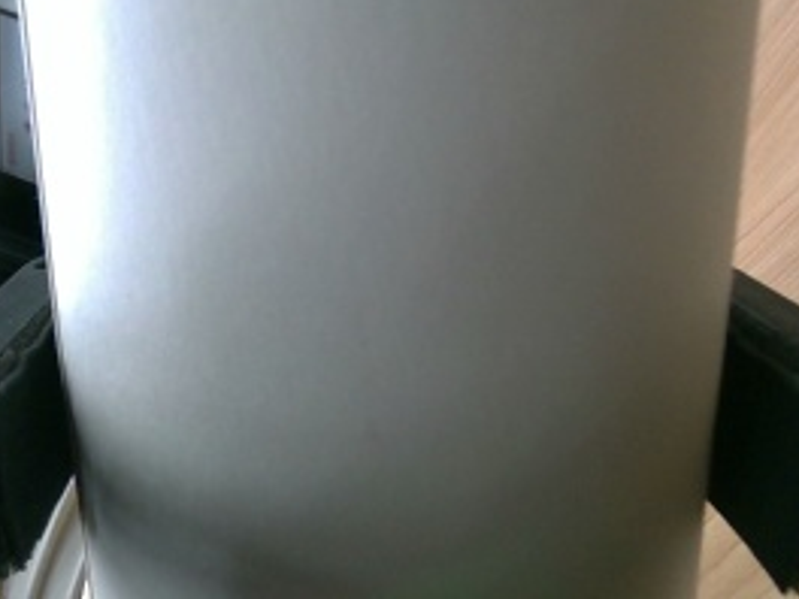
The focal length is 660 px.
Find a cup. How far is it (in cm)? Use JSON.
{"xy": [397, 222], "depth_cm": 5.2}
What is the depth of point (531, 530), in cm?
6.1
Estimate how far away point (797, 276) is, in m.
0.22
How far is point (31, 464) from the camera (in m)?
0.07
